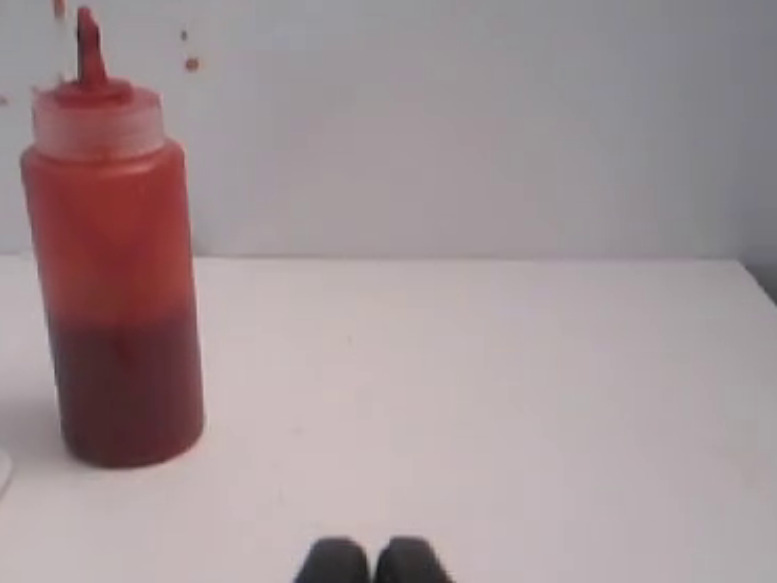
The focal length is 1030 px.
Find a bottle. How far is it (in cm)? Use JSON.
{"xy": [112, 292], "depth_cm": 46.2}
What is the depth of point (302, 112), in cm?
69.6
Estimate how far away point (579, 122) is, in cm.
69.2
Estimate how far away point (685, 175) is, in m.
0.708
